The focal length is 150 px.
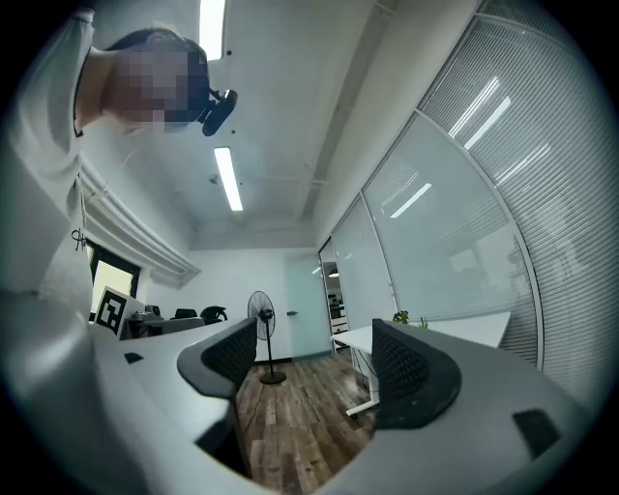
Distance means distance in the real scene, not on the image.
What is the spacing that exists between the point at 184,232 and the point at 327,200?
322.4cm

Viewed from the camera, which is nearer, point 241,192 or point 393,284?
point 393,284

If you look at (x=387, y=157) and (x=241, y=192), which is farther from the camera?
(x=241, y=192)

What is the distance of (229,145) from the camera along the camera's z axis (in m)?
1.82

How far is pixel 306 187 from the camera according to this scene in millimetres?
2788

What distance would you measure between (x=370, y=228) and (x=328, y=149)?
1713mm

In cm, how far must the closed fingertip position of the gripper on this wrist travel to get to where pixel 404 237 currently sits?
135.6

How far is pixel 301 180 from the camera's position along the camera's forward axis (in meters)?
2.63

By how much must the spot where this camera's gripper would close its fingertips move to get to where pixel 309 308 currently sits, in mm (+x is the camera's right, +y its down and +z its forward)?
(-8, 1232, 2816)

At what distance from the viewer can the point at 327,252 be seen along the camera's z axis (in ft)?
10.84

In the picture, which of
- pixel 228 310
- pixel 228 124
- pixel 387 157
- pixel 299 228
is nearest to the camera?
pixel 387 157

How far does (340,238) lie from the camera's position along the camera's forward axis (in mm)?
2365

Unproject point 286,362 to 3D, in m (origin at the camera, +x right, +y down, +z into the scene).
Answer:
(-0.472, 2.258, 2.426)

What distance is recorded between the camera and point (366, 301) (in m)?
1.72

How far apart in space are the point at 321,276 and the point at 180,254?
2.81 meters

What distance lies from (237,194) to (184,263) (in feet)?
5.53

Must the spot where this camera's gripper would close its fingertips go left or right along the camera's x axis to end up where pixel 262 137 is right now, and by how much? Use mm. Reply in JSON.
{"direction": "left", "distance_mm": 726}

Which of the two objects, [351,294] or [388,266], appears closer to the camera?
[388,266]

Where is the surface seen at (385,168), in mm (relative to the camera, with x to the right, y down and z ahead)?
(772, -818, 1305)

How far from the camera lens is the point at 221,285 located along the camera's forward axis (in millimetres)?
2701

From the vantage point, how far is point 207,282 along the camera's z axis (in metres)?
2.65

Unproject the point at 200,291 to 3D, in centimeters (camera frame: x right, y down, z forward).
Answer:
(-228.6, 91.2, 254.7)

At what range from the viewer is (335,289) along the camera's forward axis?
3.18 m

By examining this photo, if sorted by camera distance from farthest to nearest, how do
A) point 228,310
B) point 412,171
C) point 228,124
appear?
1. point 228,310
2. point 228,124
3. point 412,171

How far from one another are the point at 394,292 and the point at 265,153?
266.4 cm

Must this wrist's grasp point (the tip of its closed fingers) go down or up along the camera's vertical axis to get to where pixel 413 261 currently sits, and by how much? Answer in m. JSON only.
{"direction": "down", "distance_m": 0.063}

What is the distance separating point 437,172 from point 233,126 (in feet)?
8.13
